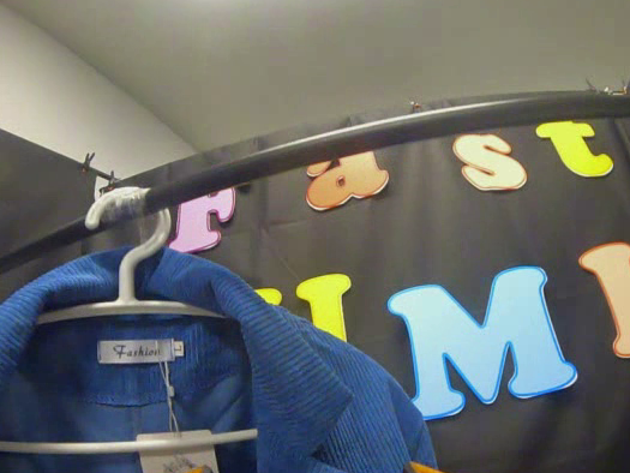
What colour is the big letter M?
The big letter M is light blue with a darker blue edge.

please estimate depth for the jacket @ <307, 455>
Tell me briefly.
About 17.4 centimetres.

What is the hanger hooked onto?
The hanger is hooked over a dark rail.

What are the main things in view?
A jacket, a hanger, a rail, a dark curtain, cut-out letters, clothing tags

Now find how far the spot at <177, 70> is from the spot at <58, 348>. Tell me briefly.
Roughly 230.3 centimetres.

